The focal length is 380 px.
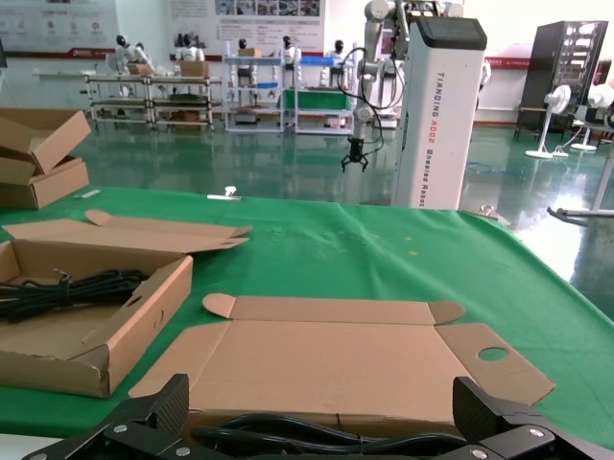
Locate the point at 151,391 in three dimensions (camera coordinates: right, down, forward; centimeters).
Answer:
(-12.0, 12.2, 28.3)

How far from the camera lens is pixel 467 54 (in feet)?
4.44

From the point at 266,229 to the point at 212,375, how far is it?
0.36 metres

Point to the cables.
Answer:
(317,444)

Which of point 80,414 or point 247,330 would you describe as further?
point 247,330

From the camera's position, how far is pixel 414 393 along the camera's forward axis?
0.28m

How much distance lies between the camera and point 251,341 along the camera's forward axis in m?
0.36

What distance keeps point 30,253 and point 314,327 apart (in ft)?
1.21

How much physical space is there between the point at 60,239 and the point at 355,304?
0.38 m

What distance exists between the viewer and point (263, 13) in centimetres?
437.5

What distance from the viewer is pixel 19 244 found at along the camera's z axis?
1.514ft

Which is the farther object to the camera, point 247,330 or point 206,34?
point 206,34

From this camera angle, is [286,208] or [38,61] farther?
[38,61]

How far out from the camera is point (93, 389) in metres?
0.30

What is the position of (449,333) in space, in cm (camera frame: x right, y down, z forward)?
(14.3, 10.4, 38.0)

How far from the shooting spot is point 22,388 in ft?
1.02

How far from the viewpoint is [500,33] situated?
444.2cm

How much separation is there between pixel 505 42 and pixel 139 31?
433.6 centimetres
